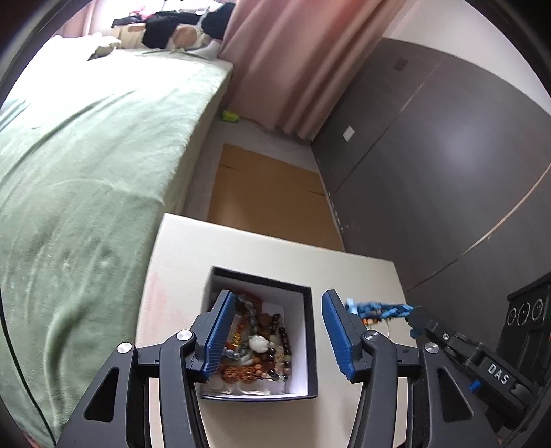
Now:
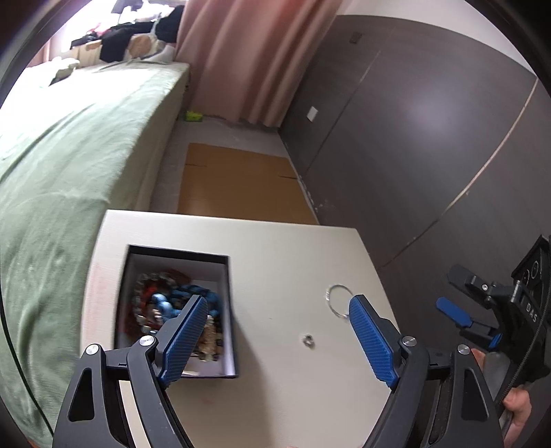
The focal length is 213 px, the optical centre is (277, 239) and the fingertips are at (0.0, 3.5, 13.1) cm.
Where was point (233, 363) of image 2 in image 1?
[306, 384]
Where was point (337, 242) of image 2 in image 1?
[378, 275]
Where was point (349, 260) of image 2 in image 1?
[386, 292]
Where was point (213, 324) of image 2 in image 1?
[283, 347]
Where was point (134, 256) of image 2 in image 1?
[216, 277]
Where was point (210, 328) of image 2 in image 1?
[280, 351]
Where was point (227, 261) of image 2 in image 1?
[310, 292]
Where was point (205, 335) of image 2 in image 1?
[276, 357]
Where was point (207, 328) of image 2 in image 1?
[277, 351]
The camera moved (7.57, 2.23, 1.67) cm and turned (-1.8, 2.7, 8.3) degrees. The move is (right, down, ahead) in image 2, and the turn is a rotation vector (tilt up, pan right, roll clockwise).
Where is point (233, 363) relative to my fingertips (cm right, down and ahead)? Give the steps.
Match in image 1: (306, 384)
Lens distortion: too large to triangulate
Estimated depth ≈ 14.9 cm
Right of the camera ≈ -3.5 cm
Down from the camera ≈ 10.0 cm
Offset = (right, down, depth) - fingertips = (-3.5, 10.0, 14.9) - (0.0, 3.5, 13.1) = (-3.5, 6.5, 1.8) cm
Is that point where the fingertips would close? no
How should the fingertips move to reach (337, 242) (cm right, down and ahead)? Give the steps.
Match in image 1: (378, 275)
Lens distortion: too large to triangulate
Estimated depth ≈ 36.5 cm
Right of the camera ≈ 10.7 cm
Down from the camera ≈ 0.6 cm
Offset = (right, down, depth) - fingertips = (10.7, 0.6, 36.5) - (0.0, 3.5, 13.1) = (10.7, -2.9, 23.4) cm
Is that point where the fingertips would close? no
